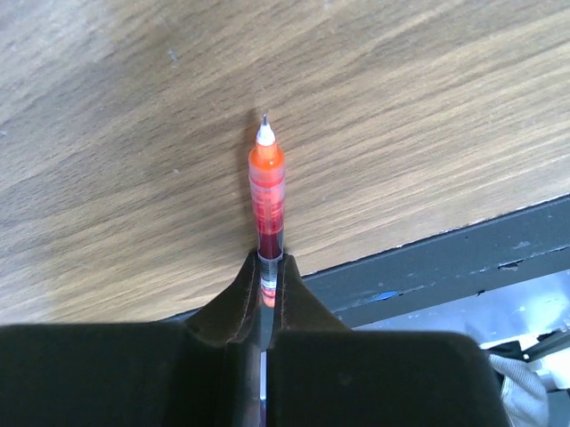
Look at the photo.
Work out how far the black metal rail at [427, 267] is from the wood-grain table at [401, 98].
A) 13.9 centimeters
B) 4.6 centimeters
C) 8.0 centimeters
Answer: A) 13.9 centimeters
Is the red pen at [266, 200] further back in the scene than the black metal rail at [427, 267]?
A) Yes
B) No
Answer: B) No
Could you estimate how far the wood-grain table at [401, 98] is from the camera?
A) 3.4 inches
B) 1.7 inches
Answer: A) 3.4 inches
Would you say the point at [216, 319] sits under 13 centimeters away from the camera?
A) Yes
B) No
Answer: A) Yes
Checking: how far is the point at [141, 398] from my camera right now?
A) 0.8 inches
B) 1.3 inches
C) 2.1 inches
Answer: B) 1.3 inches
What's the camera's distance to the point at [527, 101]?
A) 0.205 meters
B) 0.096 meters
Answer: B) 0.096 meters
